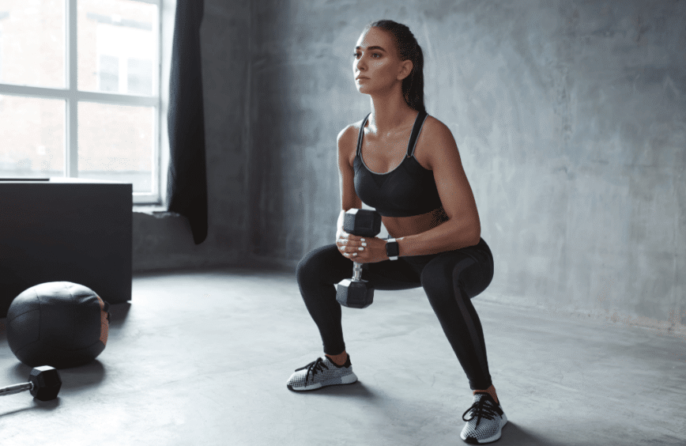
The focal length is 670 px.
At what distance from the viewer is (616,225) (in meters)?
3.61

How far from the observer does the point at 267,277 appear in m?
4.92

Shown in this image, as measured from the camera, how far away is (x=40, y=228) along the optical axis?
3.38m

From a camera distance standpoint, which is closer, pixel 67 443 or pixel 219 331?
pixel 67 443

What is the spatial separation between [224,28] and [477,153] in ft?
8.18

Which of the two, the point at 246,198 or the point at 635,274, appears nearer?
the point at 635,274

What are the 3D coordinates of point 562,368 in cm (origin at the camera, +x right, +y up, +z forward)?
(91, -60, 274)

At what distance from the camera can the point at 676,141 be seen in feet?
11.1

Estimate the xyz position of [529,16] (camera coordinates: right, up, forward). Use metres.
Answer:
(1.09, 1.21, 3.91)

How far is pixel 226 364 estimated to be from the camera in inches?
105

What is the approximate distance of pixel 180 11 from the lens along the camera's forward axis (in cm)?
506

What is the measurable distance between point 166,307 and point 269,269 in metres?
1.65

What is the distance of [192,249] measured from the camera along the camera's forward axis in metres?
5.39

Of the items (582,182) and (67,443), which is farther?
(582,182)

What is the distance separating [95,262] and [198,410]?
1744 millimetres

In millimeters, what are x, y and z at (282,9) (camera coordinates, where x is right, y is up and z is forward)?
(-484, 1709, 5368)

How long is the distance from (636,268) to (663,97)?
89 centimetres

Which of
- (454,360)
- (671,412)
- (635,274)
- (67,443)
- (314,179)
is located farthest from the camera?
(314,179)

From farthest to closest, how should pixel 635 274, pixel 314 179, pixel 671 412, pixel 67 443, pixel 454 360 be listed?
1. pixel 314 179
2. pixel 635 274
3. pixel 454 360
4. pixel 671 412
5. pixel 67 443

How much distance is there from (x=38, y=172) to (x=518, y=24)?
132 inches

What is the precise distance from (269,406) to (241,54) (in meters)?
4.03

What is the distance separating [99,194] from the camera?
3.58 meters

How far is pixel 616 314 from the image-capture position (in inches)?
142
